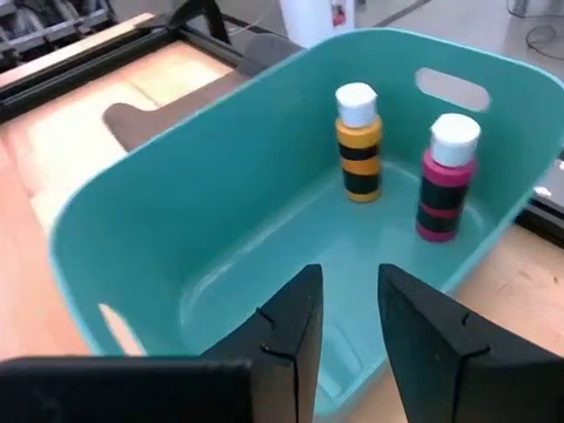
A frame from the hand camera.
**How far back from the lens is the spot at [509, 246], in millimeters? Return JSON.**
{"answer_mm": 274}

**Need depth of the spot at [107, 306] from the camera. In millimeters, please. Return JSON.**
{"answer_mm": 207}

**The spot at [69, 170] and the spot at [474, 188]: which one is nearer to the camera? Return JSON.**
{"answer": "spot at [474, 188]"}

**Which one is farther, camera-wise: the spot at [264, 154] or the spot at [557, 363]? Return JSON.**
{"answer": "spot at [264, 154]"}

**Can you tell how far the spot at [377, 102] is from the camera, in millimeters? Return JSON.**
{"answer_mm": 325}

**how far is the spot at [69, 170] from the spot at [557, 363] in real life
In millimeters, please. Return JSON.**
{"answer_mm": 505}

